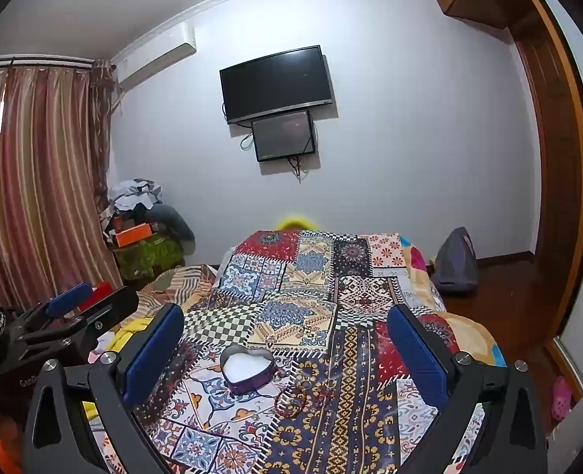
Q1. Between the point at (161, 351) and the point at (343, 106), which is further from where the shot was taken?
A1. Depth comparison of the point at (343, 106) and the point at (161, 351): the farther is the point at (343, 106).

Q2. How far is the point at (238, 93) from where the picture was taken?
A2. From the viewpoint of this photo, the point at (238, 93) is 141.8cm away.

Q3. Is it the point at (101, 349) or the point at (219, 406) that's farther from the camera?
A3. From the camera's viewpoint, the farther of the point at (101, 349) and the point at (219, 406) is the point at (101, 349).

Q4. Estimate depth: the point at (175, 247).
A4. The point at (175, 247) is at a depth of 184.8cm.

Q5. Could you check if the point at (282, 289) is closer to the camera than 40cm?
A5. No.

